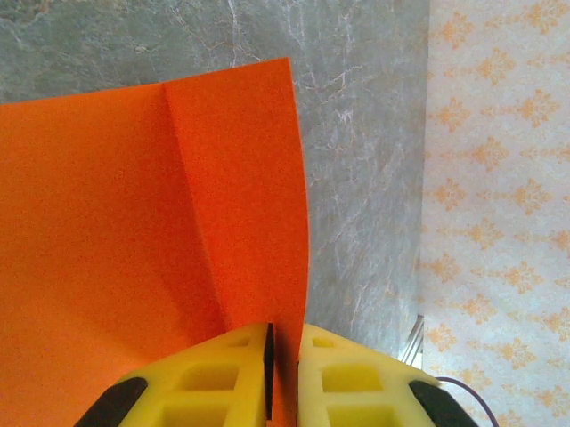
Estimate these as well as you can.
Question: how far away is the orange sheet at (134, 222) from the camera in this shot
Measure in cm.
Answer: It's about 11.9 centimeters away.

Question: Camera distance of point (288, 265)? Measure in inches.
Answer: Looks like 3.1 inches.

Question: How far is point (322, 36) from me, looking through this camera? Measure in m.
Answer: I'd estimate 0.243 meters.

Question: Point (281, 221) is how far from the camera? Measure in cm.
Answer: Roughly 7.9 centimeters from the viewpoint.

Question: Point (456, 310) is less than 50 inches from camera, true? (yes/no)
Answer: yes

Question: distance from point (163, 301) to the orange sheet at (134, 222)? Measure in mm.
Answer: Close to 33 millimeters.

